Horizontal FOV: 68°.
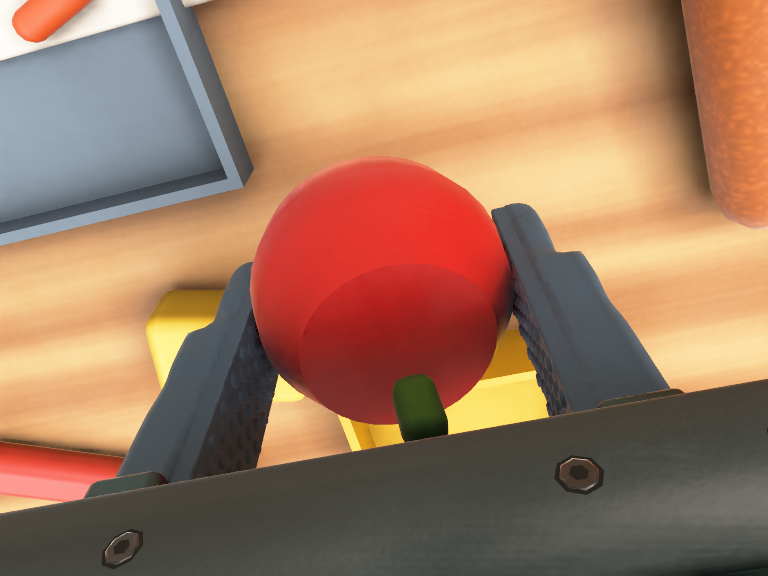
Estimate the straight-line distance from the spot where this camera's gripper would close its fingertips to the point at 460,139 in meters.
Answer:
0.072

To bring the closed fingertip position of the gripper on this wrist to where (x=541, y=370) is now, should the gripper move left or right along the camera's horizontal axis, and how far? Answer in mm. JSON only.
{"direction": "right", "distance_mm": 29}

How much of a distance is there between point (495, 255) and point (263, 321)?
4.9cm

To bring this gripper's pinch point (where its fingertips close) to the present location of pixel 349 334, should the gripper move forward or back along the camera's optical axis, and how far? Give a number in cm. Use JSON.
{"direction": "back", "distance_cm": 4.6}

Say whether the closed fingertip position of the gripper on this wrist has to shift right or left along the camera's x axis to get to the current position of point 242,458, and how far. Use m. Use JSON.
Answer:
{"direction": "left", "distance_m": 0.028}

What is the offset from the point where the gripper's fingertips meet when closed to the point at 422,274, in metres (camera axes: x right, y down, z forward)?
(0.006, 0.003, -0.049)

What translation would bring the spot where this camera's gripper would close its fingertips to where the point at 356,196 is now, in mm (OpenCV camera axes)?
(-6, -12, -44)

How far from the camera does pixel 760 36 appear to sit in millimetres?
150

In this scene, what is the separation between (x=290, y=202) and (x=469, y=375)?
0.052 m

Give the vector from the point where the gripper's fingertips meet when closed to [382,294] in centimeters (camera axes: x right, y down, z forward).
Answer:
(-0.1, 0.7, -4.9)

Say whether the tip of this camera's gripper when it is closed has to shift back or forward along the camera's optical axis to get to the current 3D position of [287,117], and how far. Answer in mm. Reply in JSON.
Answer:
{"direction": "forward", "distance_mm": 44}

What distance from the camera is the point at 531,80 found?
19.0cm

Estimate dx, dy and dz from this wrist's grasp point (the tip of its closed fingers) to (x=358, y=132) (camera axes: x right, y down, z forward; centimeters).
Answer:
(-1.0, -4.9, 4.7)

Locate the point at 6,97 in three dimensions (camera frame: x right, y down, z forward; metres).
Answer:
(-0.126, -0.064, 0.189)

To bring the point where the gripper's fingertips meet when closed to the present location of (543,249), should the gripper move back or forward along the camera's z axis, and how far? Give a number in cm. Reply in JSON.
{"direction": "back", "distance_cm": 3.2}

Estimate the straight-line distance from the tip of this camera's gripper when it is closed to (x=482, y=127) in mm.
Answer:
76

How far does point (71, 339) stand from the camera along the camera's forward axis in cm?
24.7

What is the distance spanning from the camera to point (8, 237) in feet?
0.658

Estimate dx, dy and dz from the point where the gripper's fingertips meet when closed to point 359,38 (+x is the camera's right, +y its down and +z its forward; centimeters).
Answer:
(-0.9, -7.5, 3.1)

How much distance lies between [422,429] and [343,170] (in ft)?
0.185
